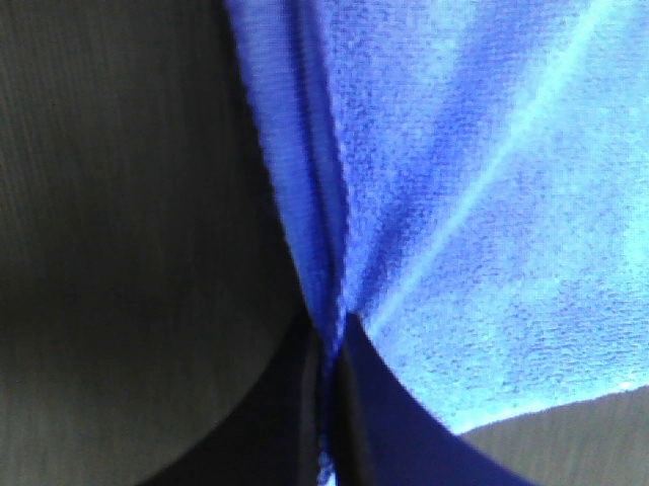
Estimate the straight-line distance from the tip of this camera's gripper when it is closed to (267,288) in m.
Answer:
0.022

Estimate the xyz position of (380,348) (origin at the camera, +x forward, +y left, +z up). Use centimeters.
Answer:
(12.1, -1.4, -3.1)

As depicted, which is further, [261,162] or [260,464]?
[261,162]

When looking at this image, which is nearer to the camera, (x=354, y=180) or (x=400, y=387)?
(x=400, y=387)

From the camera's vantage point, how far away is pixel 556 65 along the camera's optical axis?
11.0 centimetres

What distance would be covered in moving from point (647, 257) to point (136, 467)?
0.139 meters

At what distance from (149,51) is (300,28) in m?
0.028

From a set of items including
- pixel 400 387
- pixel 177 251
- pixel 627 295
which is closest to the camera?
pixel 400 387

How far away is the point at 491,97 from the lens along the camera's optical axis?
0.354 feet

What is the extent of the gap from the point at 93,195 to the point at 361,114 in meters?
0.055

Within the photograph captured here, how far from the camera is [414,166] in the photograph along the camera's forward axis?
11.0 cm

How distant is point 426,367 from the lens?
0.415ft

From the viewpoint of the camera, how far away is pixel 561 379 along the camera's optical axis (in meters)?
0.137

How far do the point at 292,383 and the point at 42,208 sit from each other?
2.27 inches

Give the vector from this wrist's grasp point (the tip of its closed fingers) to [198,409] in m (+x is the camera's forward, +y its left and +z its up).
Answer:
(0.001, 0.030, -0.014)

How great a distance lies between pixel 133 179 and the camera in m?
0.098

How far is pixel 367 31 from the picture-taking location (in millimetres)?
98

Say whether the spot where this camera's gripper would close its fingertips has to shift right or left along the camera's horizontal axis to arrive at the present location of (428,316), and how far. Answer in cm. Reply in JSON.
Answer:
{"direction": "right", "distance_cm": 2.6}

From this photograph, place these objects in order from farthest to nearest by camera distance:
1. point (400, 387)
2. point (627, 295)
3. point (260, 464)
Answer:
point (627, 295)
point (400, 387)
point (260, 464)

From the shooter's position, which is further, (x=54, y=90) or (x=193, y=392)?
(x=193, y=392)

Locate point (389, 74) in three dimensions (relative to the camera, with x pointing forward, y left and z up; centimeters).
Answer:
(10.2, -1.4, 3.0)

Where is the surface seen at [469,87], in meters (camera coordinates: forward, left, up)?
(0.106, -0.031, 0.028)

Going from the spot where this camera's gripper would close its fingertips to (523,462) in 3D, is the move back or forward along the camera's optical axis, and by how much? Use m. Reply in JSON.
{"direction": "forward", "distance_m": 0.039}

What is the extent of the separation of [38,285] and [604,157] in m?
0.129

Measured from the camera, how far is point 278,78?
99mm

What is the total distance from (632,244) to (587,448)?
0.254 ft

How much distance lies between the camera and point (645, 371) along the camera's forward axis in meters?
0.142
